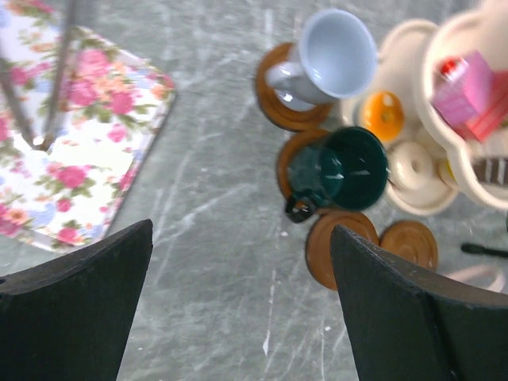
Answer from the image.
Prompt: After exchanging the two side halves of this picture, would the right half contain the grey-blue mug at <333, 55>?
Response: No

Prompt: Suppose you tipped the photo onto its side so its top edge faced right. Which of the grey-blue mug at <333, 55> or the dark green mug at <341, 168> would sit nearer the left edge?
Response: The dark green mug

